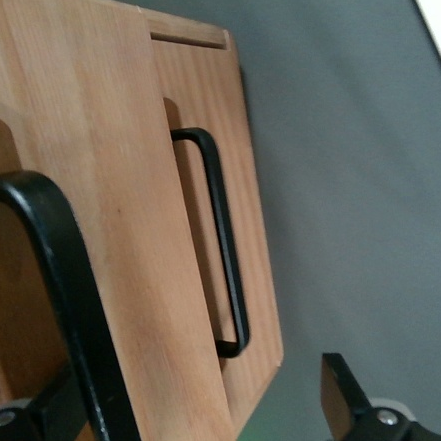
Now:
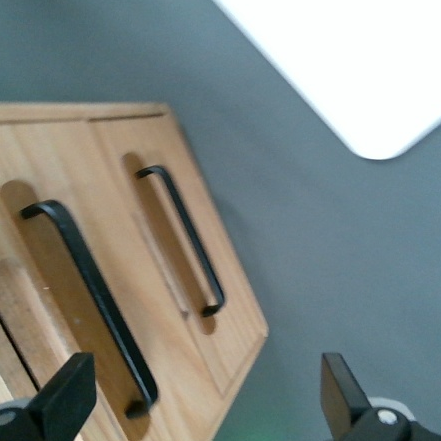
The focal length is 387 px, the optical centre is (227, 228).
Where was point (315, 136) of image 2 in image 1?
[438, 137]
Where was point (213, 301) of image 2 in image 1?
[232, 335]
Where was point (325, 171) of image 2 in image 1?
[434, 191]
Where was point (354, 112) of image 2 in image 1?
out of view
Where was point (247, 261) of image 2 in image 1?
[282, 273]
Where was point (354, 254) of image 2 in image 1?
[433, 310]
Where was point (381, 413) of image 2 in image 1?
on the gripper
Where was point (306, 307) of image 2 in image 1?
[342, 350]
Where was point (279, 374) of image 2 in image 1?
[282, 410]
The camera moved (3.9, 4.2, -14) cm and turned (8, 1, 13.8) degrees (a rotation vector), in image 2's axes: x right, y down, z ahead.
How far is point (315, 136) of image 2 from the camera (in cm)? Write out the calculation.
In image 1: (438, 137)
Lens distortion: small
Without the rotation = (438, 137) rotated by (-8, -1, -13.8) degrees = (403, 148)
Parallax in x = 403 - 315 = 88 px
Pixels from centre = 403 - 227 = 176 px
Depth = (focal length * move right - pixels from centre * move ahead) / parallax = (387 * 3.9 - 176 * (-14)) / 88 = (1509.3 - (-2464)) / 88 = 3973.3 / 88 = 45.2 cm
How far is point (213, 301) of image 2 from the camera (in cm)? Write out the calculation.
In image 1: (232, 335)
Lens distortion: small
Without the rotation = (232, 335) rotated by (-8, -1, -13.8) degrees = (259, 392)
Parallax in y = 392 - 301 = 91 px
Pixels from centre = 392 - 228 = 164 px
Depth = (focal length * move down - pixels from centre * move ahead) / parallax = (387 * 4.2 - 164 * (-14)) / 91 = (1625.4 - (-2296)) / 91 = 3921.4 / 91 = 43.1 cm
